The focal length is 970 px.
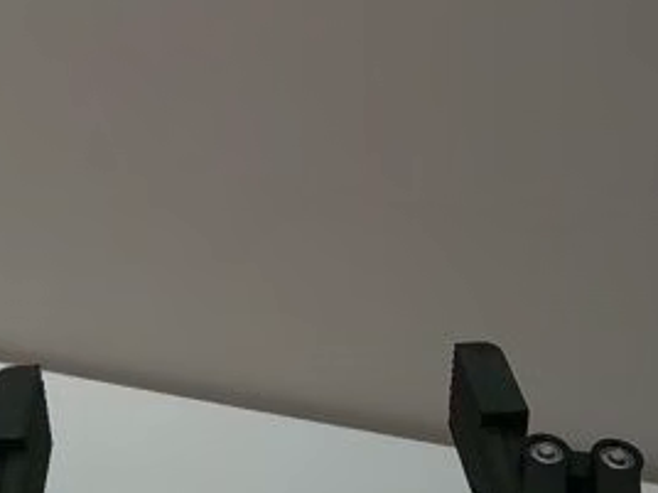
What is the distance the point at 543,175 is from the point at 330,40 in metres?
0.095

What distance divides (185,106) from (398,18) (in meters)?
0.097

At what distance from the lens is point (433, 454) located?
436mm

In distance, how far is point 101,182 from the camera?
420mm

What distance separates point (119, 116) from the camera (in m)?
0.402

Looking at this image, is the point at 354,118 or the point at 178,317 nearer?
the point at 354,118

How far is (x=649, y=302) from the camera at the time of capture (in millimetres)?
390

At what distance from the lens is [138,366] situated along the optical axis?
1.523ft

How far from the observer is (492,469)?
0.502 ft

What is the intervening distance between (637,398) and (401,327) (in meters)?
0.097

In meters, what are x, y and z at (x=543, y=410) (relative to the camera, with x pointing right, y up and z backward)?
(0.088, -0.067, -0.425)

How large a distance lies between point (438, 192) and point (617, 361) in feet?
0.325

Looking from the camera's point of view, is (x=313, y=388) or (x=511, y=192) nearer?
(x=511, y=192)

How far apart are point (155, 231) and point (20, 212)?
0.220 feet

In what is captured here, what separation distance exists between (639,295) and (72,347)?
257 millimetres

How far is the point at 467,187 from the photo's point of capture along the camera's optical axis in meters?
0.384

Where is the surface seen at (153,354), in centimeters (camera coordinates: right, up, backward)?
(-8.3, -5.0, -45.8)

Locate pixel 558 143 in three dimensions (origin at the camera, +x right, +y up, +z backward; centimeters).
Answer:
(8.4, 3.9, -36.7)

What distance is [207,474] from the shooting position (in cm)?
41.6

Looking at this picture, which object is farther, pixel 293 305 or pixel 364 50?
pixel 293 305

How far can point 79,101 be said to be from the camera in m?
0.403
